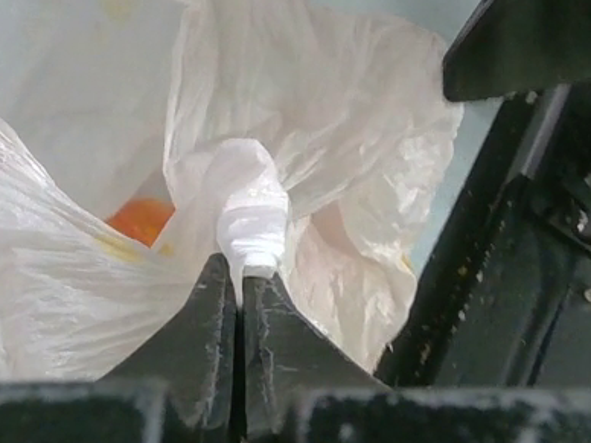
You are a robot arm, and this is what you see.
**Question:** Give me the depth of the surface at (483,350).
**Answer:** In camera coordinates, the surface at (483,350) has a depth of 427 mm.

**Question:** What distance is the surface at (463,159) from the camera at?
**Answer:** The distance between the lens and the surface at (463,159) is 500 mm.

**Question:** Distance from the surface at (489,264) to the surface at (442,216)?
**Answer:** The vector from the surface at (442,216) to the surface at (489,264) has a length of 45 mm.

